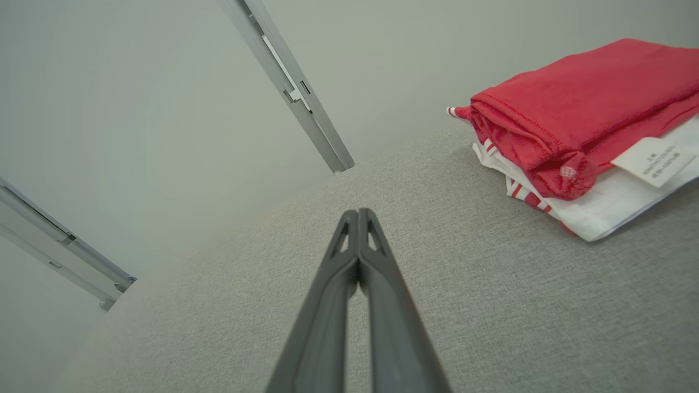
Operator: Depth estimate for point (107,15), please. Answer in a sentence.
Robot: The image puts point (107,15) at a depth of 60.2 cm.
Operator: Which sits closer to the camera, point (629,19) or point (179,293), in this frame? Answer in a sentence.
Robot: Of point (179,293) and point (629,19), the one nearer the lens is point (179,293).
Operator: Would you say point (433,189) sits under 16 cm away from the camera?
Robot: No.
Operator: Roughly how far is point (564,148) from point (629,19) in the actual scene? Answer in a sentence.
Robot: In the real scene, point (564,148) and point (629,19) are separated by 74.5 cm, point to point.
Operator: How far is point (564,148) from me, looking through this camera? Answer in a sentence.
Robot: Along the camera's viewing axis, point (564,148) is 17.8 cm out.
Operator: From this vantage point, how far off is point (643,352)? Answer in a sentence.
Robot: The distance between the lens and point (643,352) is 12.8 cm.
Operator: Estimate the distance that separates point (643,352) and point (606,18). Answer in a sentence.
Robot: distance from point (643,352) to point (606,18) is roughly 79.6 cm
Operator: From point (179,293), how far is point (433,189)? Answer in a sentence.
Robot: Point (433,189) lies at a distance from point (179,293) of about 40.8 cm.
